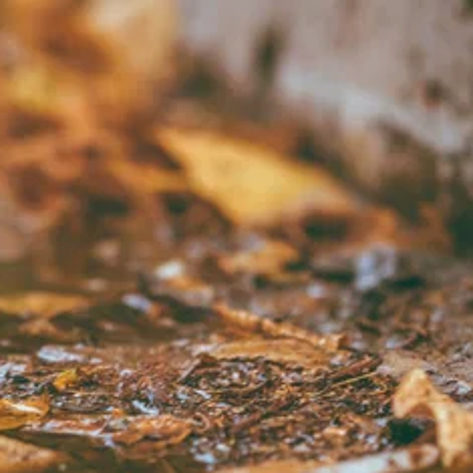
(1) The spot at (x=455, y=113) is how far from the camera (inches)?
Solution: 25
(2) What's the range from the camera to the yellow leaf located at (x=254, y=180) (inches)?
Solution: 29
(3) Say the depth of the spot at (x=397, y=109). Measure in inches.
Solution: 28
